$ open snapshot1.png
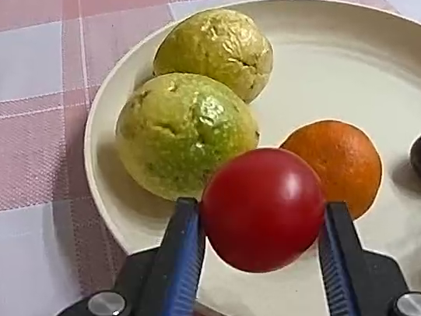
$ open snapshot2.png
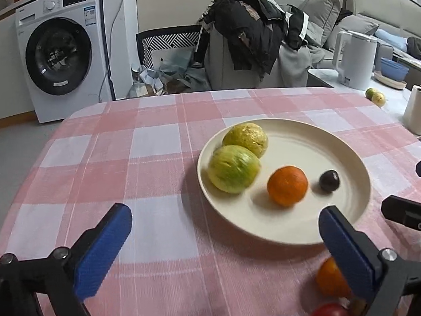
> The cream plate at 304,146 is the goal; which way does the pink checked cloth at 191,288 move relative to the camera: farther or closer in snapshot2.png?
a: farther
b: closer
a
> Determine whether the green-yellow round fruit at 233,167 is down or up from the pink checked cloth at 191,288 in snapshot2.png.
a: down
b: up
b
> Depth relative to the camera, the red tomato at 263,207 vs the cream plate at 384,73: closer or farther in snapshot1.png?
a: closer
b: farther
a
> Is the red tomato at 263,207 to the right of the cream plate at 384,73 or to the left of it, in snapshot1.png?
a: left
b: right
a
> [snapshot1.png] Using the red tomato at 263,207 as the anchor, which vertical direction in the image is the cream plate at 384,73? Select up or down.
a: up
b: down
a
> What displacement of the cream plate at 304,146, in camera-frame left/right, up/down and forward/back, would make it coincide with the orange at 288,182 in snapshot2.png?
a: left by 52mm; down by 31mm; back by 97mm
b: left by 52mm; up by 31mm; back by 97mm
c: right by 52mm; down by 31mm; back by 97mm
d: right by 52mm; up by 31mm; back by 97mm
a
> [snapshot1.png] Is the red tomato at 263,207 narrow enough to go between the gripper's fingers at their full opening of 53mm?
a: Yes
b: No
a
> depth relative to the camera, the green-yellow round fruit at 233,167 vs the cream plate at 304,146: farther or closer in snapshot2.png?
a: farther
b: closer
b
